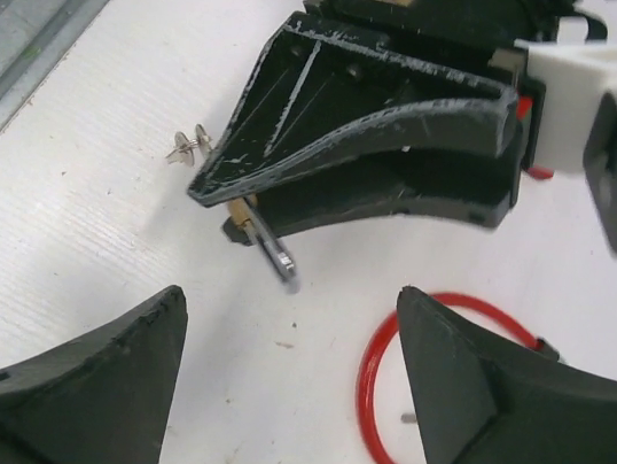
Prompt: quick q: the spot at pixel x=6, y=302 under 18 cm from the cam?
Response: No

